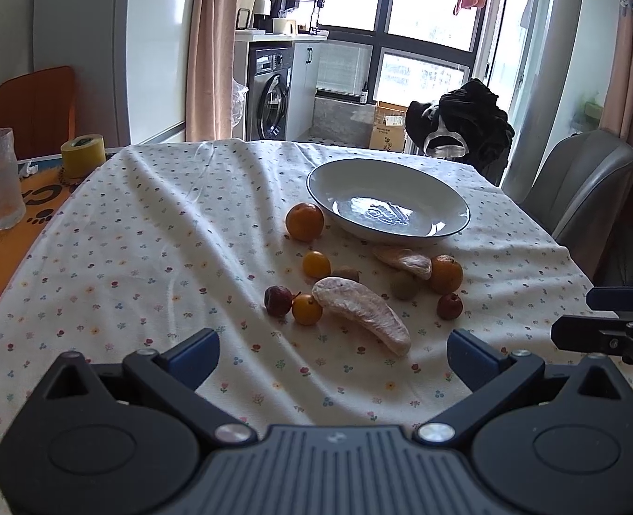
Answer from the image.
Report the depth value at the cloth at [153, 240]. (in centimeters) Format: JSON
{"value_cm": 34.8}

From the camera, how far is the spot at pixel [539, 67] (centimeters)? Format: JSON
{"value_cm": 101.2}

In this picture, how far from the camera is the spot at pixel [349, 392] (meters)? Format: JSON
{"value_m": 0.234}

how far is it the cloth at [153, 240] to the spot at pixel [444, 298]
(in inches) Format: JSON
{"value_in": 11.9}

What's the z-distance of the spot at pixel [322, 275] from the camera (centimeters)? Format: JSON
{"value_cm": 32.7}

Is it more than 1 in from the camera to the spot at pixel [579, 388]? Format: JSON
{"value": true}

